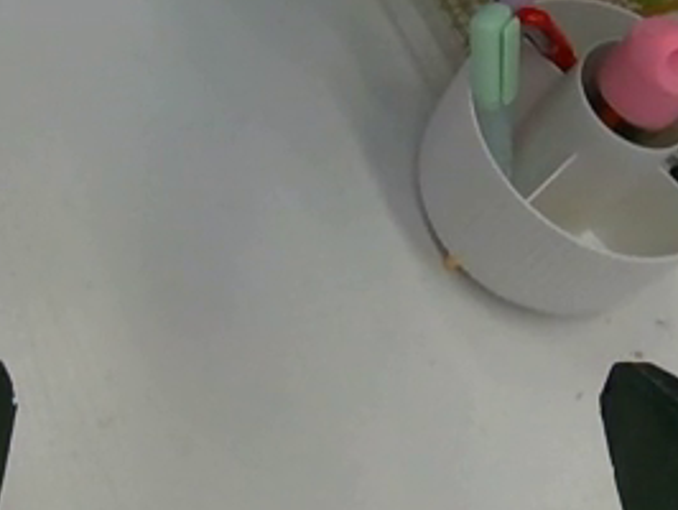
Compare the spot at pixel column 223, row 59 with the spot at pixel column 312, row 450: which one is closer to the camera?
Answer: spot at pixel column 312, row 450
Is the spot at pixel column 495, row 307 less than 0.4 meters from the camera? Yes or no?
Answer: no
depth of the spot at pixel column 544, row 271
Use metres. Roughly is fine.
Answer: 0.48
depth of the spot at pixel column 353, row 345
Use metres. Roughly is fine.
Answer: 0.50
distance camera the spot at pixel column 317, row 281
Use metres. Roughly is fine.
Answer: 0.51
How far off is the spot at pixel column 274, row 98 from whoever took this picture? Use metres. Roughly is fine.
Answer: 0.55
